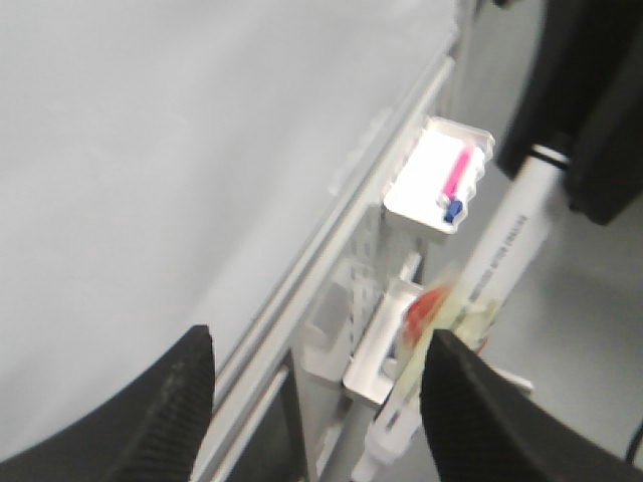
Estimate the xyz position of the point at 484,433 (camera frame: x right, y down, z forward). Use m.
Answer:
(0.026, 0.034, 0.079)

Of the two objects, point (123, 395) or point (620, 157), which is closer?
point (123, 395)

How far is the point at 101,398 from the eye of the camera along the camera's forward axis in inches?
7.76

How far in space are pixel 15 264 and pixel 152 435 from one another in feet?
0.437

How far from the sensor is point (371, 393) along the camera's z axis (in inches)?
25.81

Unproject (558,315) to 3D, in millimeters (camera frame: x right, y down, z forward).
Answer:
(617, 248, 1307)

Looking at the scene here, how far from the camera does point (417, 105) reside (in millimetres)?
580

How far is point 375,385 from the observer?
0.663 meters

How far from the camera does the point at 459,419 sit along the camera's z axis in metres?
0.090

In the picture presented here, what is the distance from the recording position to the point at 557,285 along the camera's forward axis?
137.4 centimetres

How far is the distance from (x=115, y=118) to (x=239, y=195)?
0.076 metres

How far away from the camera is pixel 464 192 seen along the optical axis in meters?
0.614

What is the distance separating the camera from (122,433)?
7.0cm

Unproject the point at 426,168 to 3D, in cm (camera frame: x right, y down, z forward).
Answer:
(13.5, -6.8, 64.2)

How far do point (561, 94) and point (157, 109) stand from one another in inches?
6.11

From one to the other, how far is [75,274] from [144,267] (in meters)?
0.028

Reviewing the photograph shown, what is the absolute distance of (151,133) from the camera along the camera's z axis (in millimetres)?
210

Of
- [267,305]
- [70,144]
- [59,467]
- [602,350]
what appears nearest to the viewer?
[59,467]

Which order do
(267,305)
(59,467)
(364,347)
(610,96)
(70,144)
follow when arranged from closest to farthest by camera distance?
(59,467)
(610,96)
(70,144)
(267,305)
(364,347)

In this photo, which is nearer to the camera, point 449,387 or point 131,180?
point 449,387

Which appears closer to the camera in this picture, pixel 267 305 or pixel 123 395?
pixel 123 395

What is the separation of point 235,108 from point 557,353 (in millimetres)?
1225

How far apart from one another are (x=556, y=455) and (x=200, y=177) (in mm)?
191
